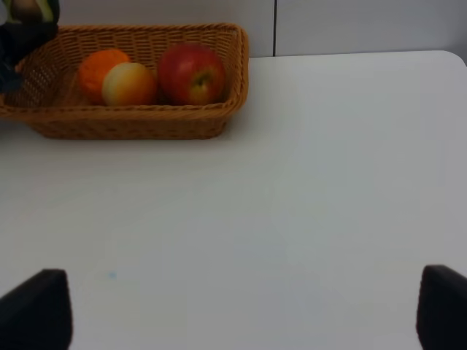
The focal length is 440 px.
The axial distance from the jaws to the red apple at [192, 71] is 435 millimetres.
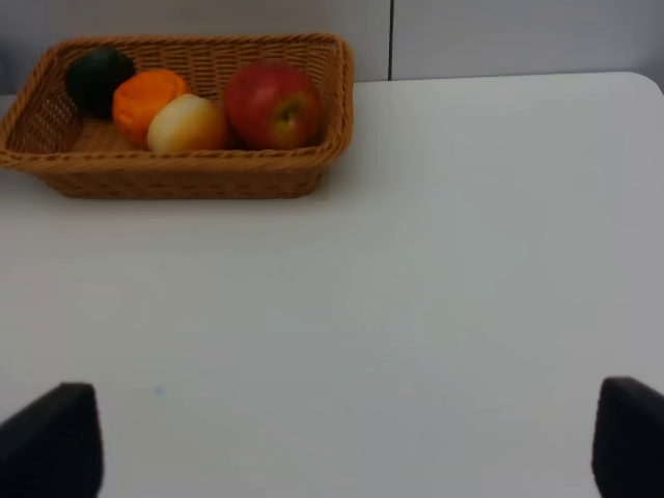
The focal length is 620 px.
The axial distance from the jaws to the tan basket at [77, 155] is 396 millimetres.
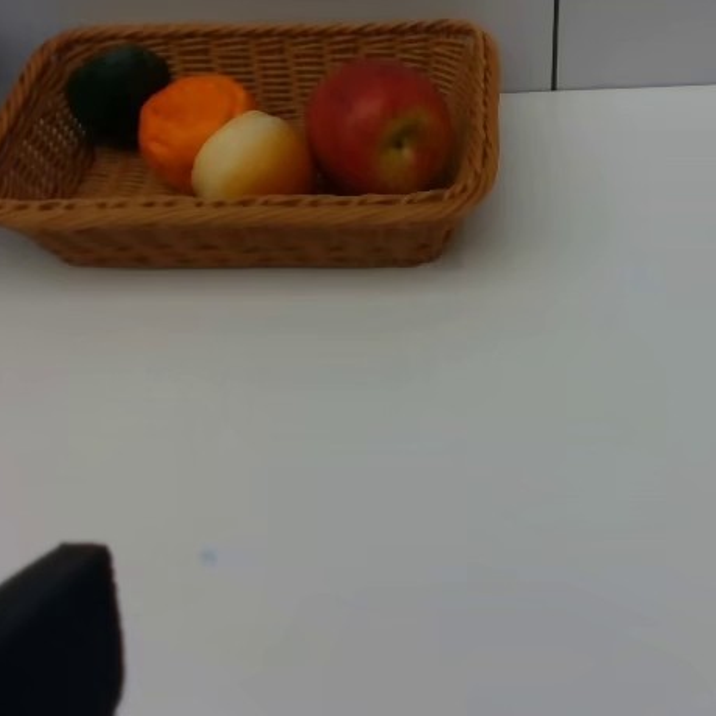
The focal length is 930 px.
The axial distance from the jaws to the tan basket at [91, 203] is 395 millimetres.
